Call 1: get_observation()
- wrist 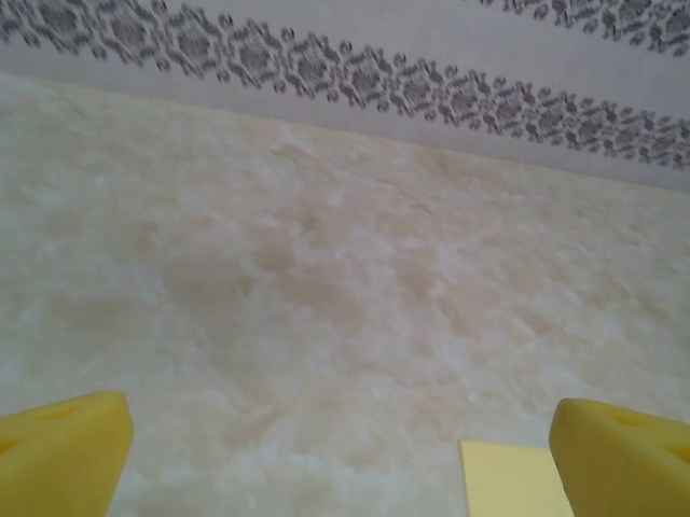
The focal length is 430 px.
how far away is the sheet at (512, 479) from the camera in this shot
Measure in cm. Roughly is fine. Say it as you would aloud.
thirty-one centimetres
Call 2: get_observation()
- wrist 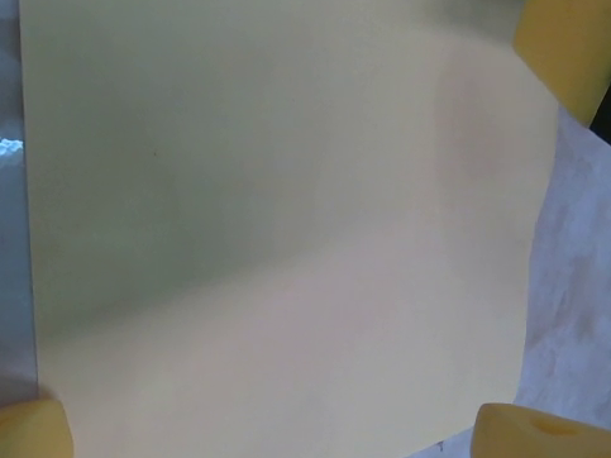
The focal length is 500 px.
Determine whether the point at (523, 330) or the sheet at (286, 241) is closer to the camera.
the sheet at (286, 241)
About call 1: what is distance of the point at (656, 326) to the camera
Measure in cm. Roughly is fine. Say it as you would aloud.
forty-five centimetres
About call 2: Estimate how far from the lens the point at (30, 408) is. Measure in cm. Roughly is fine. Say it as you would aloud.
eight centimetres
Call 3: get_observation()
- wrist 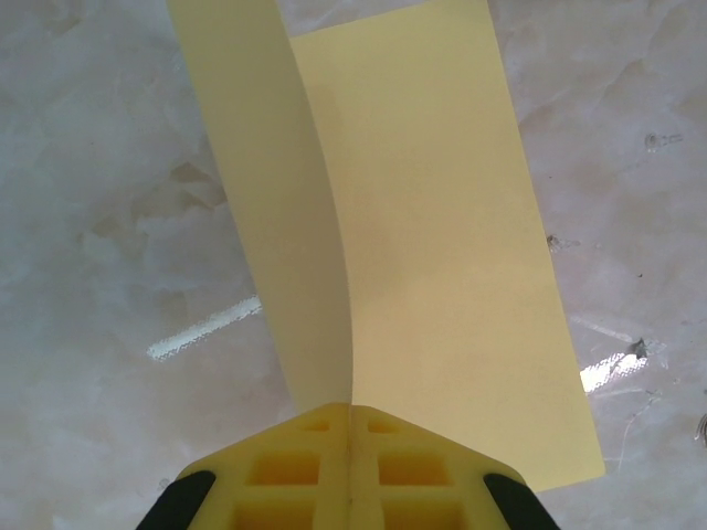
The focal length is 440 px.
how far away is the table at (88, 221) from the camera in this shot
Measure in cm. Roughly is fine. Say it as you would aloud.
sixteen centimetres
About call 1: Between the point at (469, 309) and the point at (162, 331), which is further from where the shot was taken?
the point at (469, 309)
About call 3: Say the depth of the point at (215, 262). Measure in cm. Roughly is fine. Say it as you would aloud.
seventeen centimetres
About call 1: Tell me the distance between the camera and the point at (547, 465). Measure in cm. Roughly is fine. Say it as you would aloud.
thirty-three centimetres
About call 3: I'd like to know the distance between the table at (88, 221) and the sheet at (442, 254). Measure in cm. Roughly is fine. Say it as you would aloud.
fourteen centimetres
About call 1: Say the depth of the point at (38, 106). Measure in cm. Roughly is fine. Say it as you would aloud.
forty-one centimetres
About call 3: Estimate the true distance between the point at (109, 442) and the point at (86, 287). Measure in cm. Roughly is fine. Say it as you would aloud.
six centimetres
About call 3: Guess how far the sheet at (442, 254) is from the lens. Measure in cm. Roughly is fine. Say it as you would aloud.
sixteen centimetres
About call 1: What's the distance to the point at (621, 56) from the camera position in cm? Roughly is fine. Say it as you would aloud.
fifty-one centimetres
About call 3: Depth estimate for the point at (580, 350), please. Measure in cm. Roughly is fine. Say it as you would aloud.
seventeen centimetres
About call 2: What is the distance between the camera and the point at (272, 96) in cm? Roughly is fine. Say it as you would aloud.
eleven centimetres
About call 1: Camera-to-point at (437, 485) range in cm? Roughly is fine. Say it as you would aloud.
thirty centimetres
